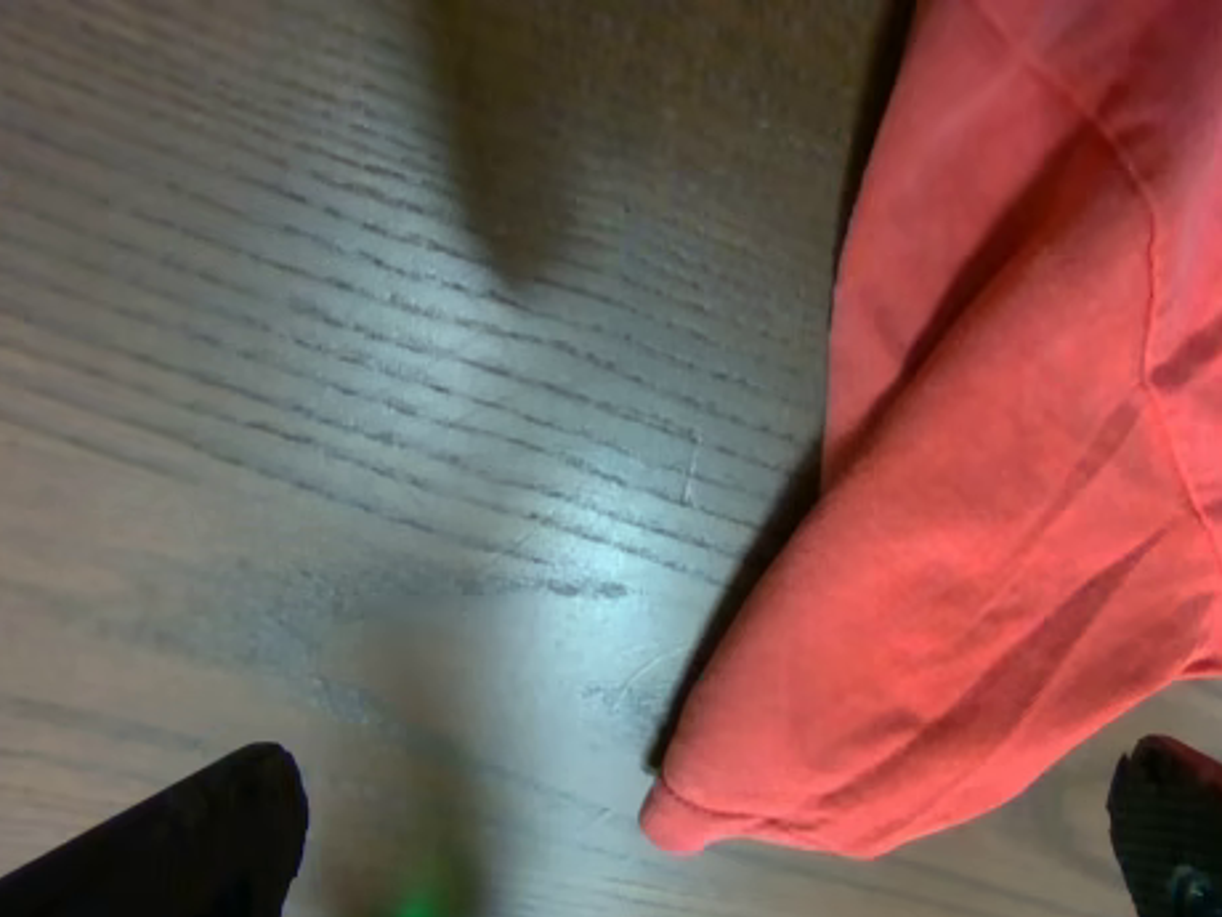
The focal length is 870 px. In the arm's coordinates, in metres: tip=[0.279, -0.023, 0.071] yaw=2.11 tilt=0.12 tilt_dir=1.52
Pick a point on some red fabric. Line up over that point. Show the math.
Red fabric: pixel (1191, 453)
Going straight down, the gripper lands at: (661, 433)
Gap right in the picture: about 0.112 m
Gap up in the picture: about -0.008 m
Picture right, in the arm's axes = (cos(yaw), sin(yaw)) = (cos(2.11), sin(2.11)) = (-0.513, 0.858)
Picture up, in the arm's axes = (-sin(yaw), cos(yaw)) = (-0.858, -0.513)
Move = gap right * picture right + gap up * picture up = 0.112 * (-0.513, 0.858) + (-0.008) * (-0.858, -0.513) = (-0.051, 0.100) m
Target = tip + move = (0.279, -0.023) + (-0.051, 0.100) = (0.228, 0.077) m
Distance to move = sqrt((-0.051)^2 + 0.100^2) = 0.112 m
Already lined up (within 0.02 m)? 0.112 >= 0.02, so no
